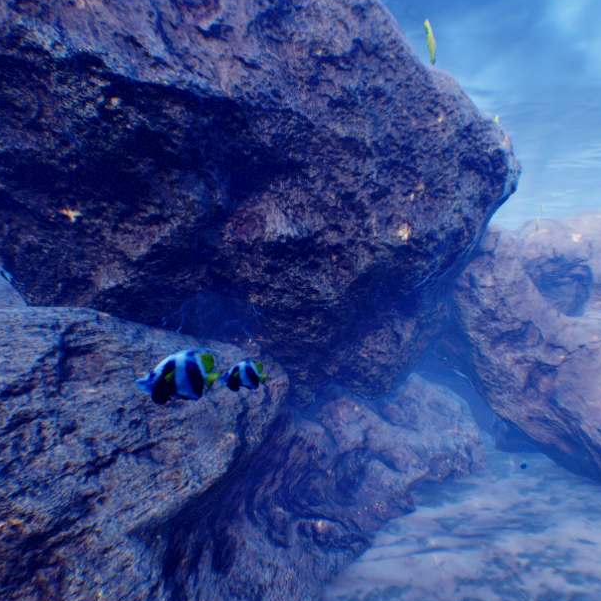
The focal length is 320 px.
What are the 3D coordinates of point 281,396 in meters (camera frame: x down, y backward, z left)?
(1.48, -5.00, 0.30)

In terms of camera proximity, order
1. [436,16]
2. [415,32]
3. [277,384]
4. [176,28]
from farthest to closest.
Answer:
[415,32]
[436,16]
[277,384]
[176,28]

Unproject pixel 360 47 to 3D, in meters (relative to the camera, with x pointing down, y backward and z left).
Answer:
(-3.10, -3.87, -0.73)

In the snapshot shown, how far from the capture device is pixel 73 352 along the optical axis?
3.24m

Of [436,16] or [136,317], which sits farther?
[436,16]

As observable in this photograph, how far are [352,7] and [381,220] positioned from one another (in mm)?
2584

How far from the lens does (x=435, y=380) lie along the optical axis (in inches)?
401

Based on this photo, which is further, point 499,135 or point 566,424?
point 566,424

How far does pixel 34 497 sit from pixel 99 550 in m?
0.73

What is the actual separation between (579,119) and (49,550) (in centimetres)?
2213

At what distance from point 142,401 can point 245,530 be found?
228 centimetres

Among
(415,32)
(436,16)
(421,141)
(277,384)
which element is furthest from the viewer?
(415,32)

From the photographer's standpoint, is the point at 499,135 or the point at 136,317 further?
the point at 499,135

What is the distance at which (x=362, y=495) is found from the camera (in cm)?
616

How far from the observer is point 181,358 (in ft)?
7.90

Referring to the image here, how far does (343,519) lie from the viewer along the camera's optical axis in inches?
216

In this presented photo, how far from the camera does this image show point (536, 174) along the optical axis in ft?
73.5

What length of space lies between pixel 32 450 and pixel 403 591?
423 cm

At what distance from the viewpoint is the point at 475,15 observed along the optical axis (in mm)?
9702

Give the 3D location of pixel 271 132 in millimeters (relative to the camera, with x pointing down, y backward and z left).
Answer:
(-1950, -3656, 338)

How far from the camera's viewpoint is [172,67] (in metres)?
2.97

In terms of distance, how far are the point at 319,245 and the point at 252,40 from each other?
2.43m

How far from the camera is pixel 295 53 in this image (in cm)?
372
